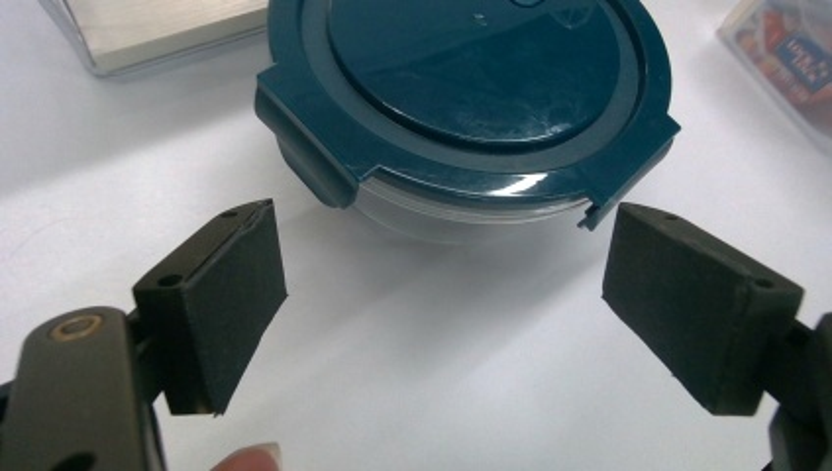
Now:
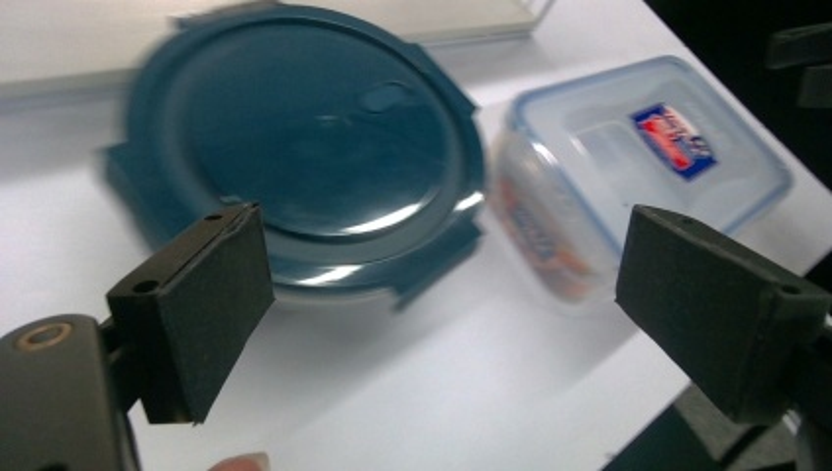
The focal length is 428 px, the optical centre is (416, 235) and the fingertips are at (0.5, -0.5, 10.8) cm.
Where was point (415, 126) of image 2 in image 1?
[574, 15]
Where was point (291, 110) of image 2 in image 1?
[439, 12]
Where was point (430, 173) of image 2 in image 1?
[604, 67]
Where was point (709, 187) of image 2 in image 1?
out of view
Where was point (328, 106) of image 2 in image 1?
[480, 4]
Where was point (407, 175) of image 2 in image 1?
[579, 71]
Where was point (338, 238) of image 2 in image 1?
[517, 145]
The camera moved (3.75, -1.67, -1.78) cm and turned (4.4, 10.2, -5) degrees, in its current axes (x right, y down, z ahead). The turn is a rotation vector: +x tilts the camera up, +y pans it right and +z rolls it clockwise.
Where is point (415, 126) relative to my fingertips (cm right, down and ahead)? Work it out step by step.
Same point in image 1: (574, 15)
Lens distortion: small
Corrected for the turn = (574, 15) rotated by (-4.4, -10.2, 5) degrees = (504, 75)
Parallax in x = 504 - 415 = 89 px
Pixels from centre = 504 - 416 = 88 px
Depth = (focal length * move right - pixels from centre * move ahead) / parallax = (428 * 3.75 - 88 * (-1.78)) / 89 = (1605 - (-156.64)) / 89 = 1761.64 / 89 = 19.8 cm
Right of the camera = (x - centre x) * depth / focal length = (415 - 416) * 19.8 / 428 = 0.0 cm
Down from the camera = (y - centre y) * depth / focal length = (126 - 235) * 19.8 / 428 = -5.0 cm
From the fingertips = (right, down, depth) - fingertips = (0.0, -5.0, 19.8) - (0.5, -0.5, 10.8) = (-0.5, -4.5, 9.0) cm
Between the fingers? no
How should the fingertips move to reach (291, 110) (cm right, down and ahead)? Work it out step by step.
Same point in image 1: (439, 12)
Lens distortion: small
Corrected for the turn = (439, 12) rotated by (-4.4, -10.2, 5) degrees = (381, 51)
Parallax in x = 381 - 291 = 90 px
Pixels from centre = 381 - 416 = -35 px
Depth = (focal length * move right - pixels from centre * move ahead) / parallax = (428 * 3.75 - (-35) * (-1.78)) / 90 = (1605 - 62.3) / 90 = 1542.7 / 90 = 17.1 cm
Right of the camera = (x - centre x) * depth / focal length = (291 - 416) * 17.1 / 428 = -5.0 cm
Down from the camera = (y - centre y) * depth / focal length = (110 - 235) * 17.1 / 428 = -5.0 cm
From the fingertips = (right, down, depth) - fingertips = (-5.0, -5.0, 17.1) - (0.5, -0.5, 10.8) = (-5.5, -4.5, 6.3) cm
Between the fingers? no
